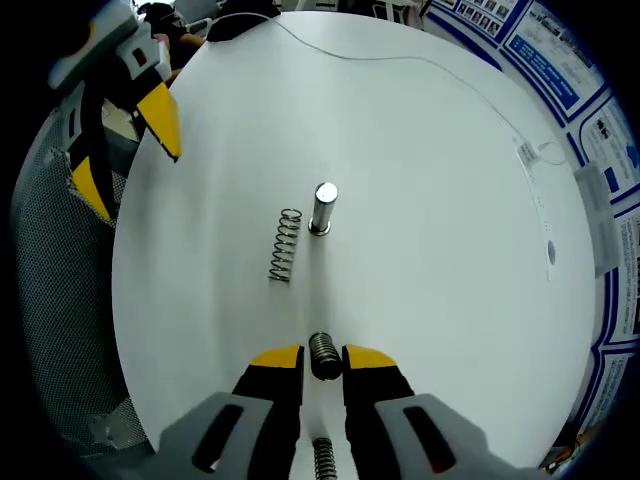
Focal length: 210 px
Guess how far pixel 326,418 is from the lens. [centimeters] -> about 12.9cm
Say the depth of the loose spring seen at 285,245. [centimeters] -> about 15.5cm
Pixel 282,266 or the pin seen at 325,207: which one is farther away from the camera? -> pixel 282,266
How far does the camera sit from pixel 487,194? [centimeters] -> about 18.8cm
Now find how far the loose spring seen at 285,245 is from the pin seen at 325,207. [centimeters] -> about 5.7cm
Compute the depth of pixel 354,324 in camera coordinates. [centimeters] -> about 14.8cm
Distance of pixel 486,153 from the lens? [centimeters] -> about 20.5cm
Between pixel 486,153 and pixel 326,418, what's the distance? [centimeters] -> about 35.6cm
